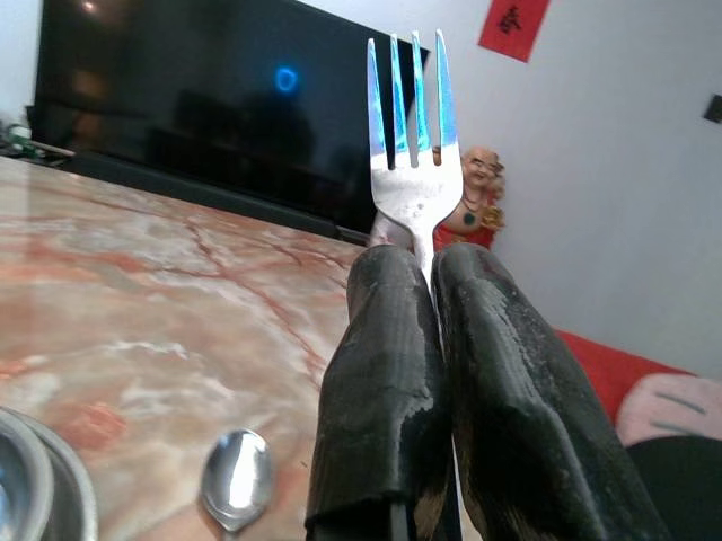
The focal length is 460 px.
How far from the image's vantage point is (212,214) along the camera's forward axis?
84.1 cm

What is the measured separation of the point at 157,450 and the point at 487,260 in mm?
277

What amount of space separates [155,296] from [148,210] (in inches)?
13.30

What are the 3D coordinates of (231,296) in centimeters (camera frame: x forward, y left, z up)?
(52.8, 14.9, -3.8)

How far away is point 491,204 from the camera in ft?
5.105

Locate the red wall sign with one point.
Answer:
(512, 26)

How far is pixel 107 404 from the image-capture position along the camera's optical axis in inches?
12.19

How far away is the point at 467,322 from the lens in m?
0.068

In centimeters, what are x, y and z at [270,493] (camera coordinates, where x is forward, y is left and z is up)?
(26.6, 5.3, -13.6)

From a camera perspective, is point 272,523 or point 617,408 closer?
point 272,523

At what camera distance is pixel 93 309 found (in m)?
0.416

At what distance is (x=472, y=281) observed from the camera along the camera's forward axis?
0.077 meters

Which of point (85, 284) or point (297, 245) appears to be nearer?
point (85, 284)

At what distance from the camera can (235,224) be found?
822 millimetres

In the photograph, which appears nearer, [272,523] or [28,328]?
[272,523]

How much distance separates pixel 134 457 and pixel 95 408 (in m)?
0.053

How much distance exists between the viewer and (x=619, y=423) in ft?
2.706

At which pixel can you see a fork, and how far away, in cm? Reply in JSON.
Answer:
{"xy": [406, 152], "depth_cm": 12.4}

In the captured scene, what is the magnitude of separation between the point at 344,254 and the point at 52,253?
47.5 centimetres
